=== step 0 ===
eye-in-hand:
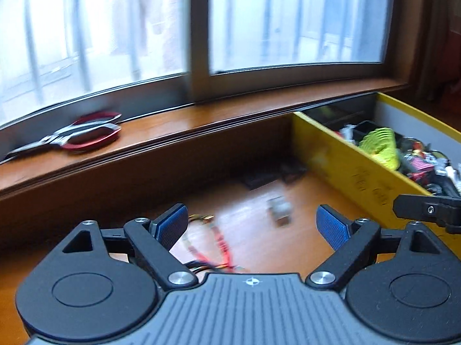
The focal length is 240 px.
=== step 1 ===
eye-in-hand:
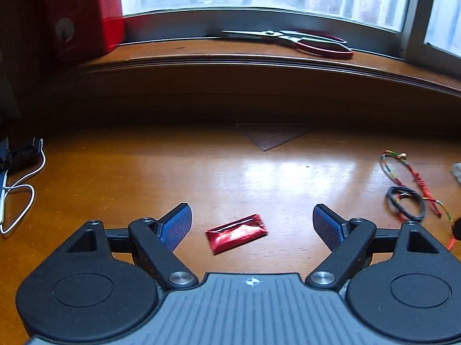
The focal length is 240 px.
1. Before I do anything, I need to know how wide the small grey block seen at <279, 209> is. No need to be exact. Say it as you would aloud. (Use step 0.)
three centimetres
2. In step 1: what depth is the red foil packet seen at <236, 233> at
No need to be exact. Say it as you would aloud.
twenty-two centimetres
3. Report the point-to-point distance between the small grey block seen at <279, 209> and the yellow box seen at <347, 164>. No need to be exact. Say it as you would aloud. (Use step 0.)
thirteen centimetres
